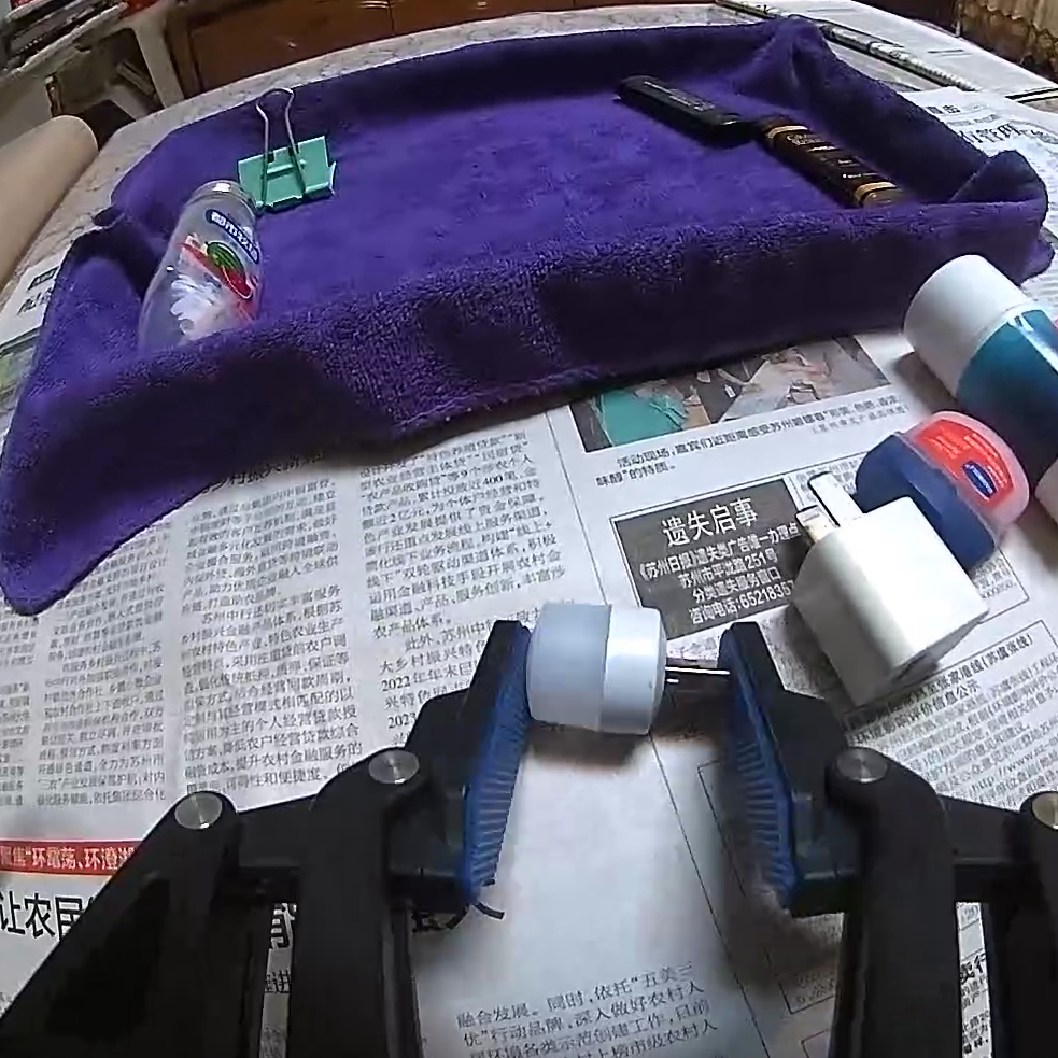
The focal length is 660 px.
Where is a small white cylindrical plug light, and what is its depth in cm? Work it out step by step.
Pixel: (596, 666)
Edge pixels: (526, 664), (665, 673)
Size in pixels = sqrt((665 - 526)^2 + (673 - 664)^2) = 139 px
Real size: about 2.3 cm
Distance from the camera = focal length * real size / size in pixels = 660 * 2.3 / 139 = 10.9 cm
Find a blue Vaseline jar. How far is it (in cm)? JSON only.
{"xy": [946, 480], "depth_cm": 13.0}
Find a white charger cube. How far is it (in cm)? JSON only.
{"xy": [891, 596], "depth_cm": 10.8}
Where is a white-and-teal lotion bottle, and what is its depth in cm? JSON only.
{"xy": [1027, 393], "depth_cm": 14.0}
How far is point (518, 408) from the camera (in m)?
0.168
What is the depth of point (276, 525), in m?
0.146
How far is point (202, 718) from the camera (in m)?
0.115
